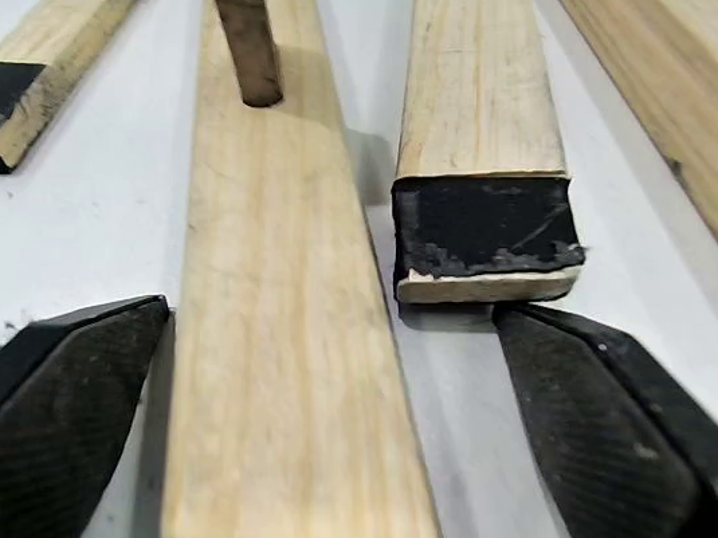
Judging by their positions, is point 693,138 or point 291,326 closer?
point 291,326

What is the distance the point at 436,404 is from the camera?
3.63 inches

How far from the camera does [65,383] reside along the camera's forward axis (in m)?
0.062

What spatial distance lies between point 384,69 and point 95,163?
0.105 meters

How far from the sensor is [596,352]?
0.066 m

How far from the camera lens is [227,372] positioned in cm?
7.1

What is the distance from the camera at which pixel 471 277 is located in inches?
3.40

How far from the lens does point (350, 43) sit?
0.539ft

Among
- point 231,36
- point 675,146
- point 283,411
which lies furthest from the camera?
point 675,146

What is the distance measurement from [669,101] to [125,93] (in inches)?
7.14

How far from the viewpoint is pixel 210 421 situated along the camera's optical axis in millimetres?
69

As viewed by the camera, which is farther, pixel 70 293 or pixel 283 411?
pixel 70 293

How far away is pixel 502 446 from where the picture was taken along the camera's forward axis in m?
0.088

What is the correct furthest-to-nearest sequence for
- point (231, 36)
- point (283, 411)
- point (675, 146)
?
point (675, 146) → point (231, 36) → point (283, 411)

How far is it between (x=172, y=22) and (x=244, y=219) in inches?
5.35

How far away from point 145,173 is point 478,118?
0.099m

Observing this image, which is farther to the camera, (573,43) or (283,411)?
(573,43)

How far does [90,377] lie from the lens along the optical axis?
69 mm

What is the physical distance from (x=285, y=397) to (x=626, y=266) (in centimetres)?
9.7

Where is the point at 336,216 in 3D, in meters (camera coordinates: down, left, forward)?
(-0.012, 0.005, 0.090)

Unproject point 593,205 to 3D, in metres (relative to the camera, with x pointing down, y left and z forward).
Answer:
(-0.018, -0.069, 0.124)

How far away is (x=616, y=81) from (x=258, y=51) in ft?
0.430

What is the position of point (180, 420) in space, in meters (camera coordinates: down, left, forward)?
(0.027, 0.032, 0.070)
